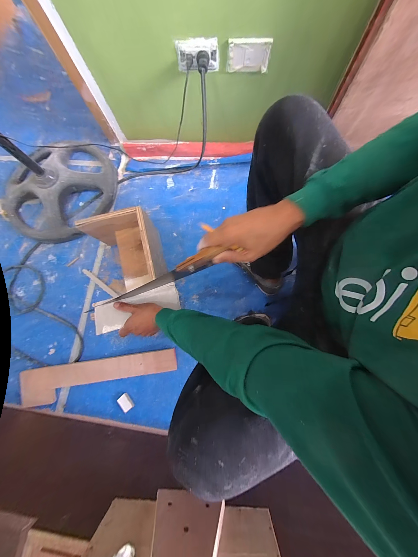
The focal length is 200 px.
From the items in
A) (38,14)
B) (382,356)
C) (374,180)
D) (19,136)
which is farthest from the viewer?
(19,136)

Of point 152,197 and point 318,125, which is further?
point 152,197

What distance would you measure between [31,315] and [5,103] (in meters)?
1.046

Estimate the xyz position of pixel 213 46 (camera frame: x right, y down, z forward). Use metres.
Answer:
(0.012, -0.655, 0.552)

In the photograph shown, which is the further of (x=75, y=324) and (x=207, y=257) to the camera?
(x=75, y=324)

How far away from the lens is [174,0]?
46.2 centimetres

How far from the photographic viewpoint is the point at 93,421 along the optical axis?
0.659 metres

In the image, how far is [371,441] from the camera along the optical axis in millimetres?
131

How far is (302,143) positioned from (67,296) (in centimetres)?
88.1

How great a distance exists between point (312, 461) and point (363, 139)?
2.840 feet

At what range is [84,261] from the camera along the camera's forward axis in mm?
785

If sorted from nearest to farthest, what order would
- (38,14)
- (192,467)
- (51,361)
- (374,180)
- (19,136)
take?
(192,467) < (374,180) < (38,14) < (51,361) < (19,136)

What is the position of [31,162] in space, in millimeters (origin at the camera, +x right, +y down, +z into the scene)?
(-639, -417, 705)

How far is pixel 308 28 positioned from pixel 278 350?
823 millimetres

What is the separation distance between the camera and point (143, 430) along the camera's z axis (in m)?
0.641

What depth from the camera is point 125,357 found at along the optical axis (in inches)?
27.05

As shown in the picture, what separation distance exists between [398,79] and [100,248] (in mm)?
1029

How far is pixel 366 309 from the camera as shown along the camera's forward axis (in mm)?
221

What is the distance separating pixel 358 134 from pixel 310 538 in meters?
1.029

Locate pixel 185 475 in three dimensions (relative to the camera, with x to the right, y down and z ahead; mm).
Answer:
(-29, 243, 241)

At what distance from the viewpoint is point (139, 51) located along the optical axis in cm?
54.4

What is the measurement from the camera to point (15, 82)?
37.73 inches

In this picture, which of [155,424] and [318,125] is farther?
[155,424]
